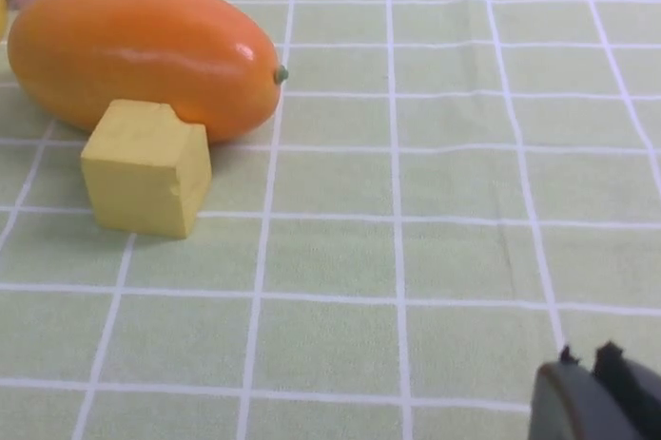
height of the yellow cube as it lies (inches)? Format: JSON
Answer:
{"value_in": 1.3}
